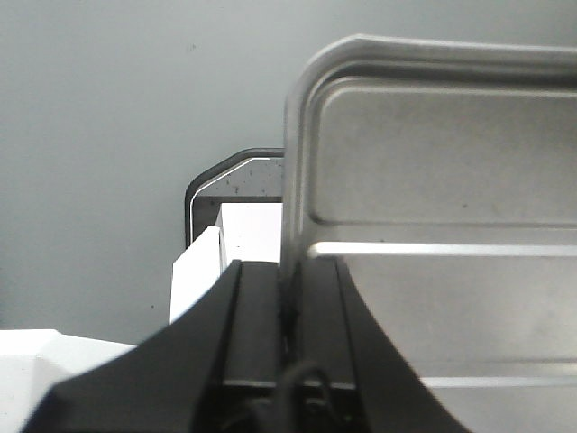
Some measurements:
[INFO] the tray at (433, 161) camera depth (meters): 0.115
[INFO] closest between point (297, 38) and point (395, 97): point (395, 97)
[INFO] depth reading for point (274, 47) (meters): 1.036
[INFO] point (399, 24)-point (148, 101) closer to camera: point (148, 101)
[INFO] closer: point (160, 345) or point (351, 100): point (160, 345)
[INFO] Euclidean the tray at (433, 161)–point (395, 97) (meters): 0.020
